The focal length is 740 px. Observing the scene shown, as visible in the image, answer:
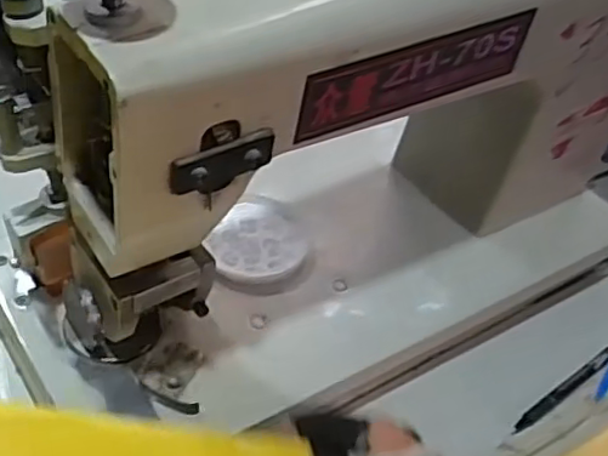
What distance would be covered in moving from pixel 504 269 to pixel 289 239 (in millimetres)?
169

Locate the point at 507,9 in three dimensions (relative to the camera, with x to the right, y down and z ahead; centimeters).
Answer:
(11.2, -12.6, 46.5)

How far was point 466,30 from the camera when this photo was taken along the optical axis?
455mm

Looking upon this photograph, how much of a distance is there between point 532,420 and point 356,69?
12.55 inches

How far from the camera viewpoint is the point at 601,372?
0.632m

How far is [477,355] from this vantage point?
60.0 centimetres

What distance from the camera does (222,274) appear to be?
0.564m

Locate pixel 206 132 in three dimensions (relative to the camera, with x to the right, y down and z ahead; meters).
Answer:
(-0.051, -0.048, 0.375)

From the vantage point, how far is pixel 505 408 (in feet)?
1.920

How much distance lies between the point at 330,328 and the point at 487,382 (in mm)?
133

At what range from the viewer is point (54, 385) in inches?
18.50

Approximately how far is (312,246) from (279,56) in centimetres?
24.8

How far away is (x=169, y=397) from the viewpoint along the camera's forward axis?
47.8 cm

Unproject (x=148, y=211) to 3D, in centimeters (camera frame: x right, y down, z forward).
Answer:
(-8.3, -0.9, 38.3)

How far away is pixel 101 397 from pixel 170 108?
219 mm

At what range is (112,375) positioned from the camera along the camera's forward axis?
0.480 m

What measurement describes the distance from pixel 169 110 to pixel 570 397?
416mm

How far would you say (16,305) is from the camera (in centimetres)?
51.1
